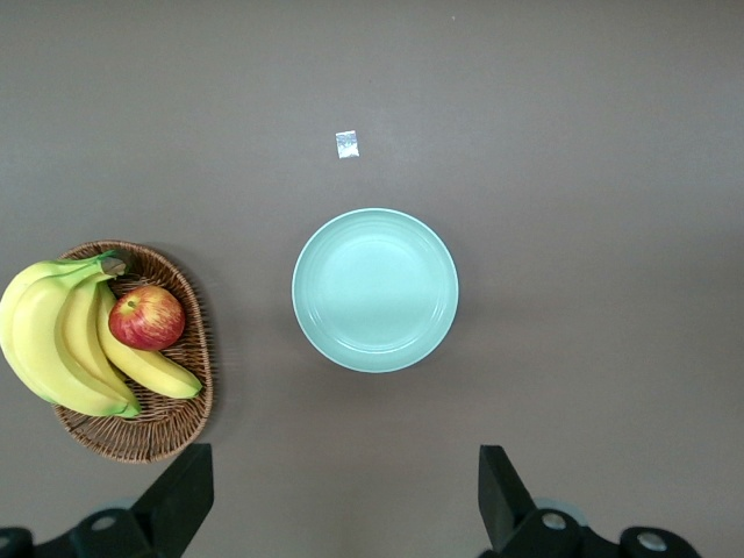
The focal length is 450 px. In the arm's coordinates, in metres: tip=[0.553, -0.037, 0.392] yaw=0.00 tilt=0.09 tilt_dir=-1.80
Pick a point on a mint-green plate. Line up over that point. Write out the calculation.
Mint-green plate: at (376, 273)
Spot straight below the gripper: (373, 278)
Error right in the picture ≈ 0.003 m
Error up in the picture ≈ 0.006 m
Picture right, in the arm's axes = (cos(yaw), sin(yaw)) = (cos(0.00), sin(0.00)) = (1.000, 0.000)
Picture up, in the arm's axes = (-sin(yaw), cos(yaw)) = (0.000, 1.000)
Move = error right × picture right + error up × picture up = 0.003 × (1.000, 0.000) + 0.006 × (0.000, 1.000) = (0.003, 0.006) m
Target = tip + move = (0.553, -0.037) + (0.003, 0.006) = (0.556, -0.031) m
Length of the move = √(0.003² + 0.006²) = 0.007 m
Lined up before the move (within 0.02 m)? 0.007 < 0.02, so yes
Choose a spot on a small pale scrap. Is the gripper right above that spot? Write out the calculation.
Small pale scrap: at (347, 145)
Spot straight below the gripper: (373, 278)
Error right in the picture ≈ -0.028 m
Error up in the picture ≈ 0.158 m
Picture right, in the arm's axes = (cos(yaw), sin(yaw)) = (cos(0.00), sin(0.00)) = (1.000, 0.000)
Picture up, in the arm's axes = (-sin(yaw), cos(yaw)) = (0.000, 1.000)
Move = error right × picture right + error up × picture up = -0.028 × (1.000, 0.000) + 0.158 × (0.000, 1.000) = (-0.028, 0.158) m
Target = tip + move = (0.553, -0.037) + (-0.028, 0.158) = (0.525, 0.121) m
Length of the move = √((-0.028)² + 0.158²) = 0.160 m
Lined up (within 0.02 m)? 0.160 ≥ 0.02, so no
